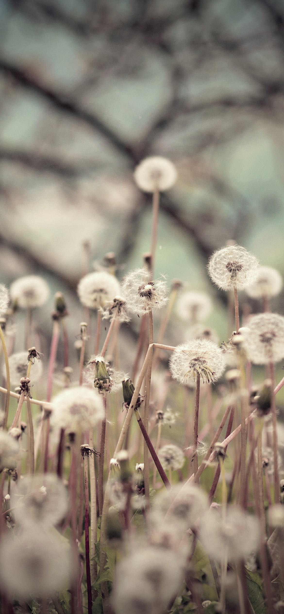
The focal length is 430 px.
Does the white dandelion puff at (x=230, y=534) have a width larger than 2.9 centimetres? Yes.
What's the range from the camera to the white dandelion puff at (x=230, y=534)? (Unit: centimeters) 29.7 centimetres.
